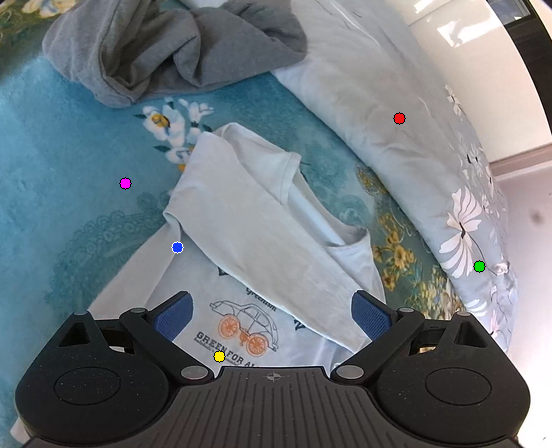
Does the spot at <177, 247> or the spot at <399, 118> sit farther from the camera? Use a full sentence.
Between the spot at <177, 247> and the spot at <399, 118>, the one lying at greater depth is the spot at <399, 118>.
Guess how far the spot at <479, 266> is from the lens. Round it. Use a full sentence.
The camera sees the spot at <479, 266> at a depth of 0.56 meters.
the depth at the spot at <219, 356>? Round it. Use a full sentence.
The distance between the camera and the spot at <219, 356> comes out to 0.26 meters.
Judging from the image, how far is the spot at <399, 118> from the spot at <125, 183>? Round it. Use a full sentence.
The spot at <125, 183> lies at a distance from the spot at <399, 118> of about 0.49 meters.
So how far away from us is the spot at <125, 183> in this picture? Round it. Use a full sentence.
The depth of the spot at <125, 183> is 0.25 meters.
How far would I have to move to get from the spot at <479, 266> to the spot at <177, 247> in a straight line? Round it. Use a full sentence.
The direct distance between the spot at <479, 266> and the spot at <177, 247> works out to 0.74 meters.
